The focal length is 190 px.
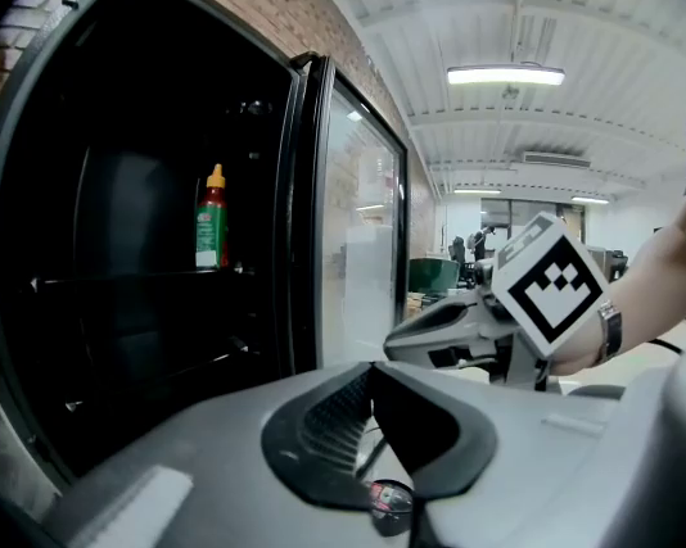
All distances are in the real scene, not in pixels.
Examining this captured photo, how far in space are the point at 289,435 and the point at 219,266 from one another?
30.5cm

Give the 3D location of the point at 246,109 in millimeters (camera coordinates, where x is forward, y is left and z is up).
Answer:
(249, 167, 269)

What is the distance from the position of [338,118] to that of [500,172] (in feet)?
14.660

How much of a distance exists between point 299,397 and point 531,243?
0.155 m

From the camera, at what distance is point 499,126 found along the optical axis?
185.0cm

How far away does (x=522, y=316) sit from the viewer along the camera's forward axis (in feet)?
0.296

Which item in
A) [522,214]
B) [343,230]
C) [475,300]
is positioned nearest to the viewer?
[475,300]

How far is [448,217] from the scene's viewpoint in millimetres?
3867

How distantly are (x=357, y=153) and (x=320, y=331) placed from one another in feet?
1.129

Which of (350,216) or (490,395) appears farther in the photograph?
(350,216)

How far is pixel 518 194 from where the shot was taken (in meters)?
3.253

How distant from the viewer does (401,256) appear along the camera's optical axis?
1.756 ft

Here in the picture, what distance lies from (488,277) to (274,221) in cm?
27.7

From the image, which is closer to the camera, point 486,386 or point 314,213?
point 486,386

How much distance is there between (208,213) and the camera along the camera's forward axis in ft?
0.895

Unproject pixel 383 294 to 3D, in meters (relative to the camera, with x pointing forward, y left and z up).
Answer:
(0.512, -0.108, -0.056)

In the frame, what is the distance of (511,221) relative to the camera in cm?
341.5

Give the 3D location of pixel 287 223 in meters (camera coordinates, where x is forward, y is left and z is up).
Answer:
(0.274, 0.082, 0.072)

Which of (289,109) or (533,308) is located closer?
(533,308)

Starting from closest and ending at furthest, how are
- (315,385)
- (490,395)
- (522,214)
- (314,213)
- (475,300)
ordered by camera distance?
(490,395), (315,385), (475,300), (314,213), (522,214)

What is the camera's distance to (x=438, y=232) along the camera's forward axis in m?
3.970

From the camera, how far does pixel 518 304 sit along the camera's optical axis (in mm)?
91

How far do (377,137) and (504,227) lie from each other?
15.724ft
